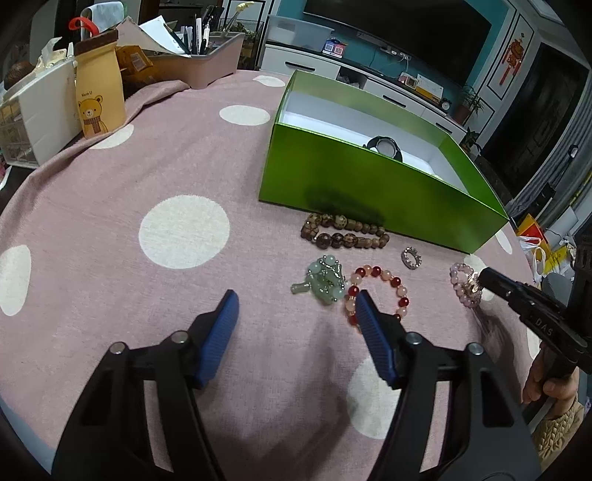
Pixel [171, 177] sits 0.182m from the camera.
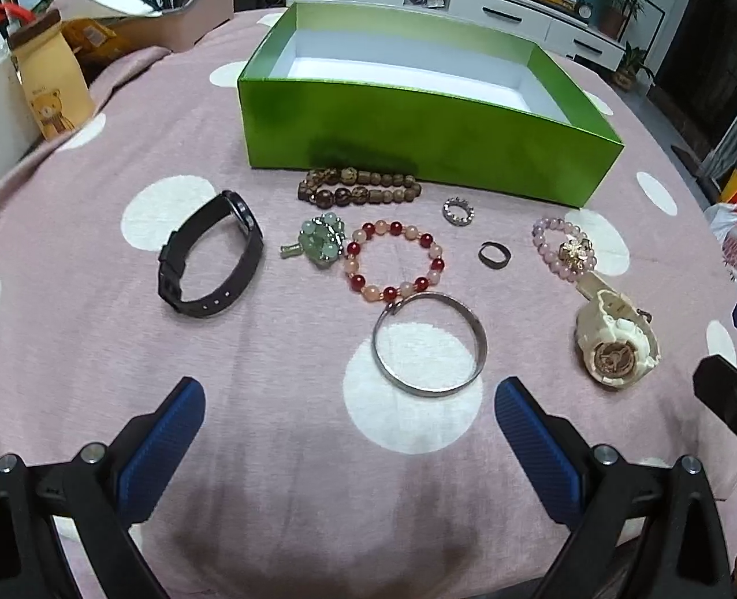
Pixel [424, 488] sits 0.150m from the camera.
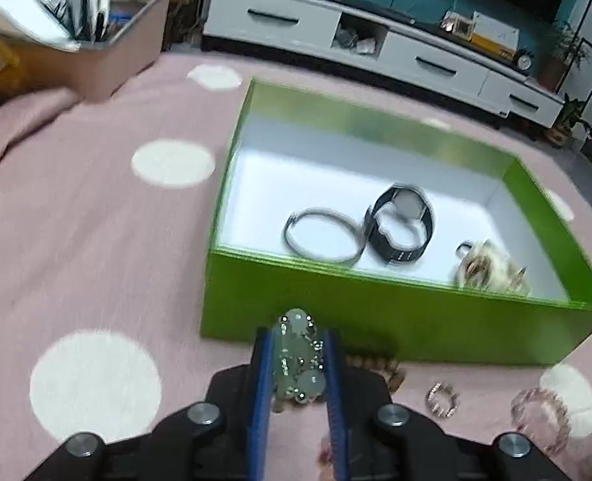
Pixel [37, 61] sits 0.313m from the camera.
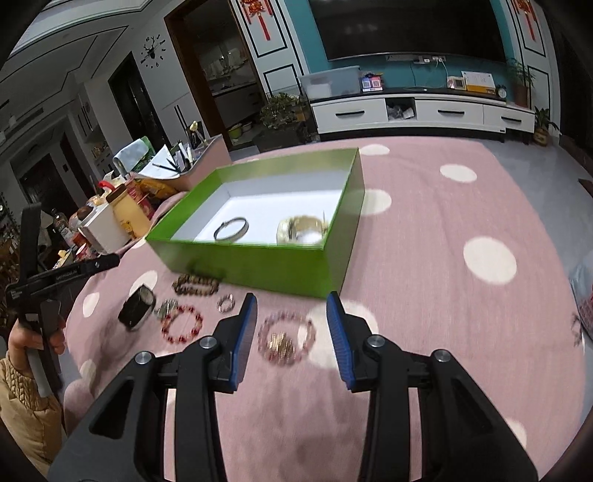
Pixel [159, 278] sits 0.331m from the camera.
